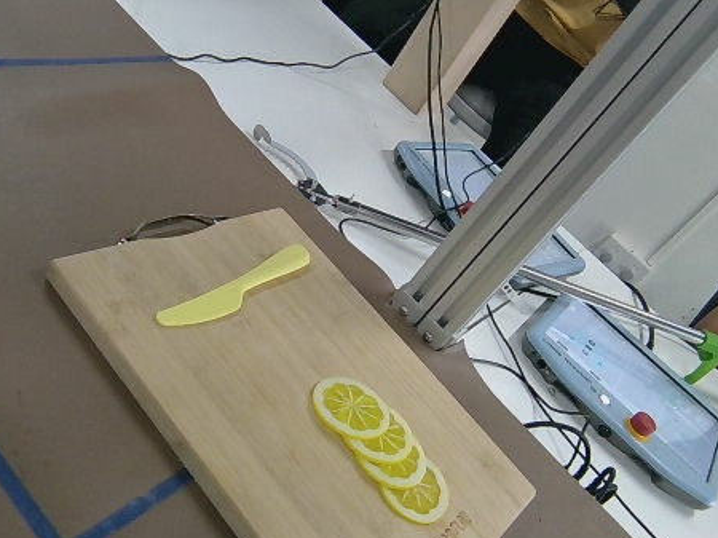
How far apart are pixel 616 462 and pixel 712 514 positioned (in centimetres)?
15.4

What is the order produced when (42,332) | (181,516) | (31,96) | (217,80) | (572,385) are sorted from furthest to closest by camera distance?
(217,80)
(572,385)
(31,96)
(42,332)
(181,516)

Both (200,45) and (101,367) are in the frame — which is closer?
(101,367)

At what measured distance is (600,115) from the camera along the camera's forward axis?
0.540 m

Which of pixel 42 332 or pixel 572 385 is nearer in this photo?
pixel 42 332

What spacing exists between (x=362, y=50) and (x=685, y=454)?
90.8 cm

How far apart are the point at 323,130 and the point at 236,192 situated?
1.436ft

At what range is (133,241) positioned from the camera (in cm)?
56.9

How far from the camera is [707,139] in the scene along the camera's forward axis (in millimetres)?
2279

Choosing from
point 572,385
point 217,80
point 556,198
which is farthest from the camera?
point 217,80

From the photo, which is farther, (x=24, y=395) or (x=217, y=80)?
(x=217, y=80)

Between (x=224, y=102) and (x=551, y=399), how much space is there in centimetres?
57.6

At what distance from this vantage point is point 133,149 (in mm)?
652

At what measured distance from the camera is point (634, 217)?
8.041 feet

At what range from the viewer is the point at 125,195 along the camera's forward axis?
1.979 feet

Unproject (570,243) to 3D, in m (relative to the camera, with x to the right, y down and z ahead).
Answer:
(0.363, -0.044, 1.277)

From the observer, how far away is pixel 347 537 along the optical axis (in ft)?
1.512

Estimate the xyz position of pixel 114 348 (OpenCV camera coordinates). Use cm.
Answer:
(-15.8, 5.1, 47.1)

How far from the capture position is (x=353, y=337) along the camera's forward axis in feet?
1.968

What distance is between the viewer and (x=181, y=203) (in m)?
0.633

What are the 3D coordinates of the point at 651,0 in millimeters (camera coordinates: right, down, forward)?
(198, -181, 505)

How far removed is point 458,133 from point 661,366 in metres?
0.573

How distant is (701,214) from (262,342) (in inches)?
84.47
